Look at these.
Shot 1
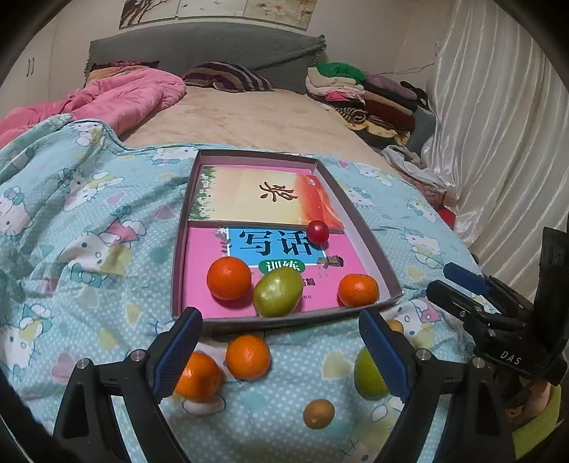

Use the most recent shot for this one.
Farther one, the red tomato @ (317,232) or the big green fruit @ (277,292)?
red tomato
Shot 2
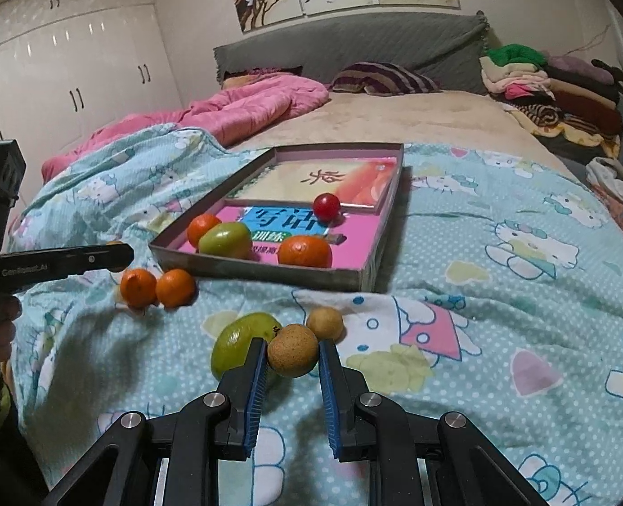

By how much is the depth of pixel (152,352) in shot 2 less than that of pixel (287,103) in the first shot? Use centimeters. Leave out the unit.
80.9
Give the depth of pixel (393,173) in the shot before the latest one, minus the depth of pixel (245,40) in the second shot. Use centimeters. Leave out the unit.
-120.6
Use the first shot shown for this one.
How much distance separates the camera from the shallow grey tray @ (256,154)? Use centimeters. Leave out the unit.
36.8
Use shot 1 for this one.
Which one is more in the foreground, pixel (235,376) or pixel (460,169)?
pixel (235,376)
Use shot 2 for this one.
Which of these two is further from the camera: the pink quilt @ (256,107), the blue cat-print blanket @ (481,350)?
pink quilt
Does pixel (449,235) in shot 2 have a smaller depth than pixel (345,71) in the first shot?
Yep
